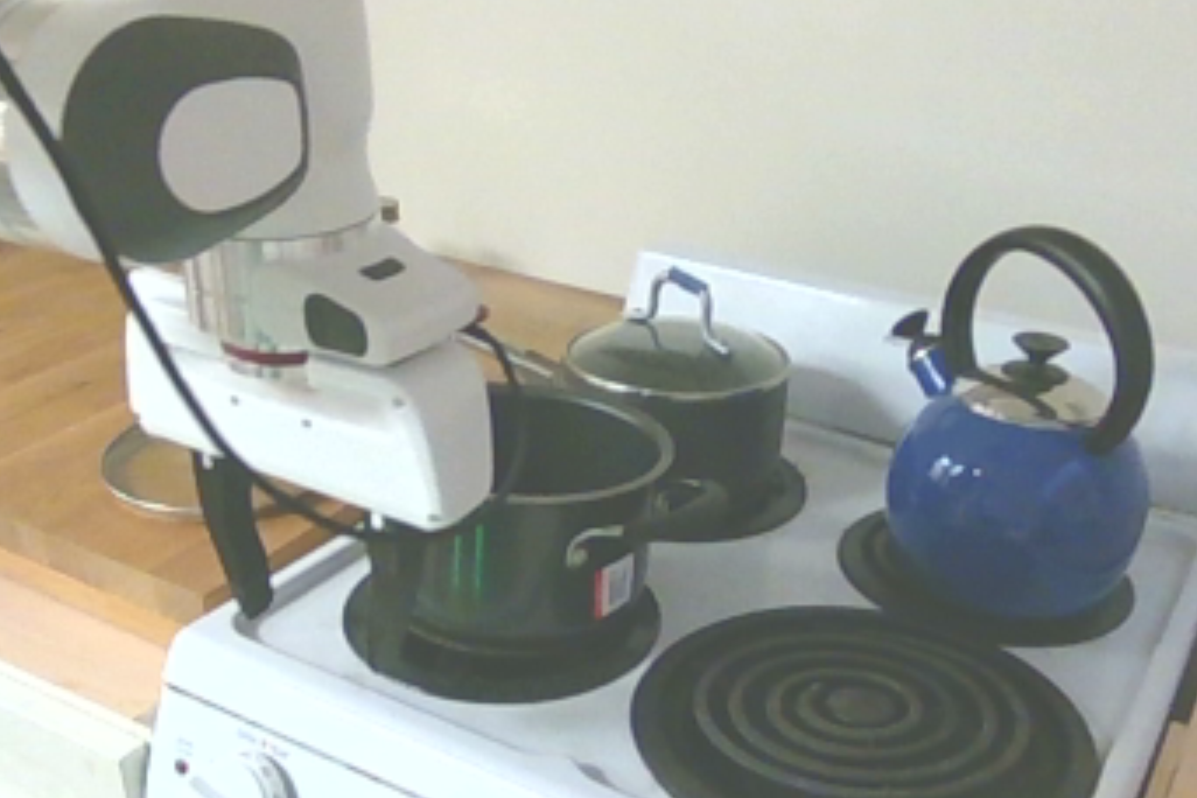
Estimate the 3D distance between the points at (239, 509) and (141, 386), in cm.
7.6
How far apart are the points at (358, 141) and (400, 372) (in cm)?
9.9
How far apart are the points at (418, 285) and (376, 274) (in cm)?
1.8
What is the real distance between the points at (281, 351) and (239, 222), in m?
0.104
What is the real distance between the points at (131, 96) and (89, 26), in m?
0.030
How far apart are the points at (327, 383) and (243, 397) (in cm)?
5.4
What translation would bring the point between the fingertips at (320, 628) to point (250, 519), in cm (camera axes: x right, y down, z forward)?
-3.4, -5.5, -0.6
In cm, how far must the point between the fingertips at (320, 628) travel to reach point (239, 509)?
7.3
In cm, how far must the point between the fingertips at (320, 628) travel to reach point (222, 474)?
9.2
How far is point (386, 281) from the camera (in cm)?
57.7
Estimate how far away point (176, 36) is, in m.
0.468
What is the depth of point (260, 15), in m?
0.511
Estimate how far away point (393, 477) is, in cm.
60.3
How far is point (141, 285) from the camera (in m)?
0.670
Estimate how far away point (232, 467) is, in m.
0.678
